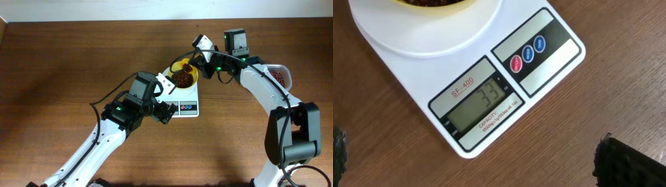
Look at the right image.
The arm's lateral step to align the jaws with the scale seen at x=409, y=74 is 2 inches to the left.
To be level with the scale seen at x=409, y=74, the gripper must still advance 5 inches.
